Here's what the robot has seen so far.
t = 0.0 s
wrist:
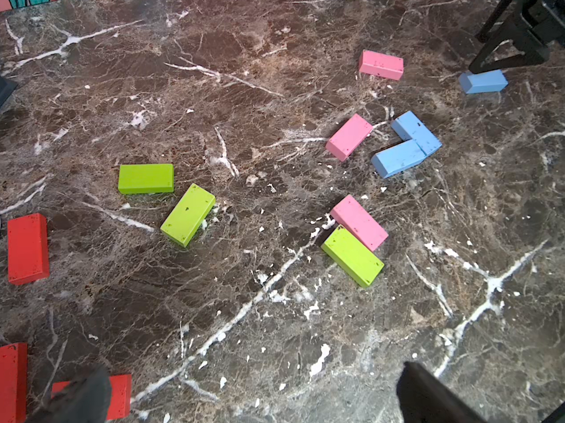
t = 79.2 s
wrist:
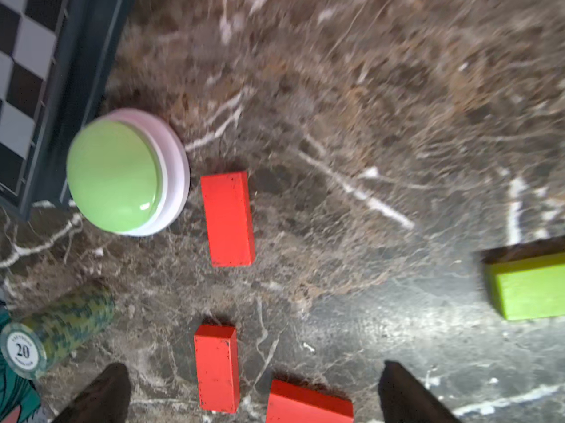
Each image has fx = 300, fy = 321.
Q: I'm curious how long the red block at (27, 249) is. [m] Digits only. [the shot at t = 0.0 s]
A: 0.063
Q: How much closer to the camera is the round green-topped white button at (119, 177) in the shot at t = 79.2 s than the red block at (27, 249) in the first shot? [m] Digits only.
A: 0.093
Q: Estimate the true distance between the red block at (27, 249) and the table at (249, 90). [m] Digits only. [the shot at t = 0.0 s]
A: 0.310
